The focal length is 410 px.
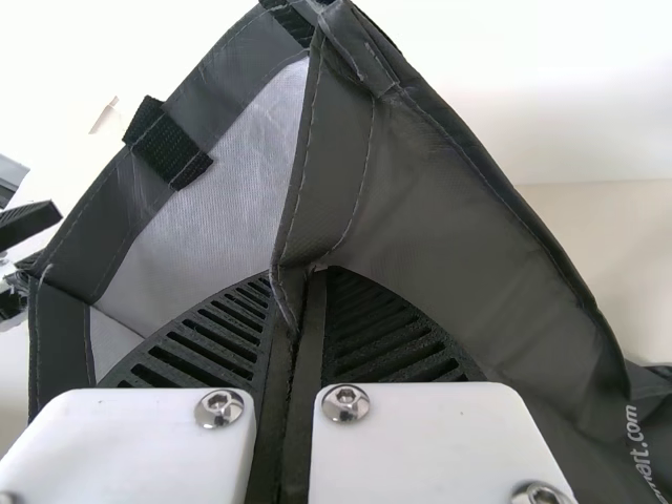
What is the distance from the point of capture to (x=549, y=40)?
310mm

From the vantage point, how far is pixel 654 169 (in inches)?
15.13

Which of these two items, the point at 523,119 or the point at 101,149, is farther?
the point at 101,149

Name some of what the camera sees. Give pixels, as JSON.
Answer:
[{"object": "bag", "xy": [452, 210]}]

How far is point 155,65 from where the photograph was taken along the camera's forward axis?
580 millimetres

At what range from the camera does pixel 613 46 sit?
0.966ft

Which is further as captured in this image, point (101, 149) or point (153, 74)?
point (101, 149)

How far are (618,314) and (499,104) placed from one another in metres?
0.222

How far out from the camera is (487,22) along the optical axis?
0.317m

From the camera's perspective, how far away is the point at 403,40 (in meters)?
0.368

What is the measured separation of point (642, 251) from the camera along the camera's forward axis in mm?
378

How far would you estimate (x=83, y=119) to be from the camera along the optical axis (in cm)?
71.9

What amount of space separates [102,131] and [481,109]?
0.657 metres

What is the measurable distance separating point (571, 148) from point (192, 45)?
452 millimetres

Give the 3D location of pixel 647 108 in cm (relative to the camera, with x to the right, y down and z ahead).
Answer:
(25.1, -11.5, 33.0)

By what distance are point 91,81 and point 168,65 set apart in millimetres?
208

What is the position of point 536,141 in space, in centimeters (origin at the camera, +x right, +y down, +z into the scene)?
(20.2, -11.2, 41.6)

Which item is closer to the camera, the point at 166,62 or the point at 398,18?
the point at 398,18
